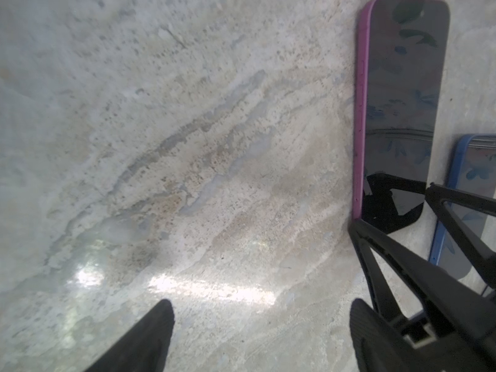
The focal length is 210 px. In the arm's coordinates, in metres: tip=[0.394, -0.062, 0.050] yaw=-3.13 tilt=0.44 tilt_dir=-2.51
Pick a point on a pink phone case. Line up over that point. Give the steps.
Pink phone case: at (366, 12)
Spot straight below the gripper: (236, 265)
Error right in the image ≈ 0.075 m
Error up in the image ≈ 0.136 m
Image right, in the arm's axes = (cos(yaw), sin(yaw)) = (cos(-3.13), sin(-3.13)) = (-1.000, -0.012)
Image up, in the arm's axes = (-sin(yaw), cos(yaw)) = (0.012, -1.000)
Move = error right · image right + error up · image up = 0.075 · (-1.000, -0.012) + 0.136 · (0.012, -1.000) = (-0.073, -0.137) m
Target = tip + move = (0.394, -0.062) + (-0.073, -0.137) = (0.321, -0.199) m
Length of the move = √((-0.073)² + (-0.137)²) = 0.155 m
Lined up before the move (within 0.02 m)? 0.155 ≥ 0.02, so no
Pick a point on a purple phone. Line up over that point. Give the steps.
Purple phone: at (401, 27)
Spot straight below the gripper: (236, 265)
Error right in the image ≈ 0.103 m
Error up in the image ≈ 0.133 m
Image right, in the arm's axes = (cos(yaw), sin(yaw)) = (cos(-3.13), sin(-3.13)) = (-1.000, -0.012)
Image up, in the arm's axes = (-sin(yaw), cos(yaw)) = (0.012, -1.000)
Move = error right · image right + error up · image up = 0.103 · (-1.000, -0.012) + 0.133 · (0.012, -1.000) = (-0.101, -0.134) m
Target = tip + move = (0.394, -0.062) + (-0.101, -0.134) = (0.293, -0.196) m
Length of the move = √((-0.101)² + (-0.134)²) = 0.168 m
Lined up before the move (within 0.02 m)? 0.168 ≥ 0.02, so no
